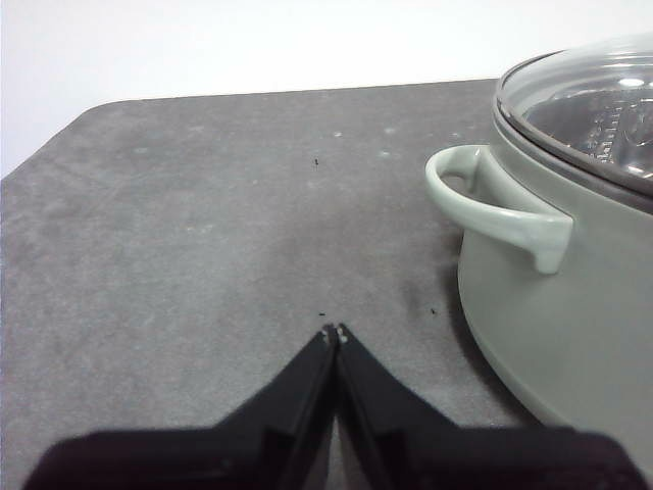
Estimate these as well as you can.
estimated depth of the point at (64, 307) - 32.5 cm
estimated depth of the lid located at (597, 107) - 27.9 cm
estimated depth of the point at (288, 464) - 7.0 cm
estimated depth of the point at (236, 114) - 66.0 cm
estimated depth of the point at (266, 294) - 32.6 cm
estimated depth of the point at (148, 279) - 34.7 cm
